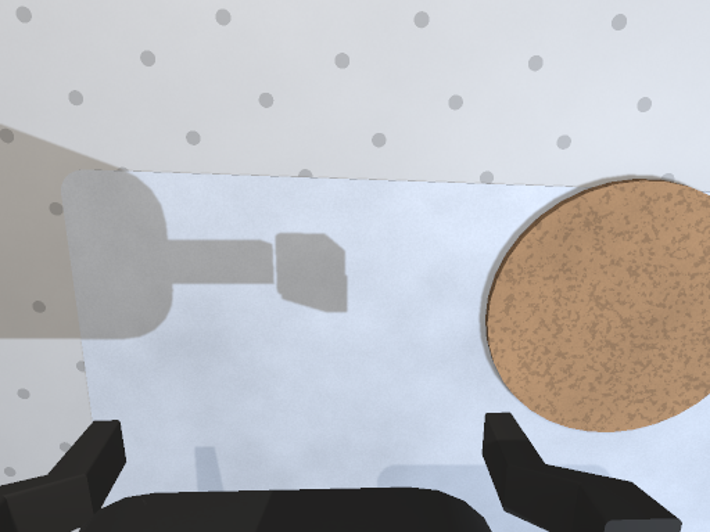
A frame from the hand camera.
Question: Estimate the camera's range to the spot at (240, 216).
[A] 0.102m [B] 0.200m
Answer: B

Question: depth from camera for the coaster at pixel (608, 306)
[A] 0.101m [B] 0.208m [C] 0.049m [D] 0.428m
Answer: B

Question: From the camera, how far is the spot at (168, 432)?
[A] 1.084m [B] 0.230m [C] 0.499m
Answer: B

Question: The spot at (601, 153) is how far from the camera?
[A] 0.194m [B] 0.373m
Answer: A

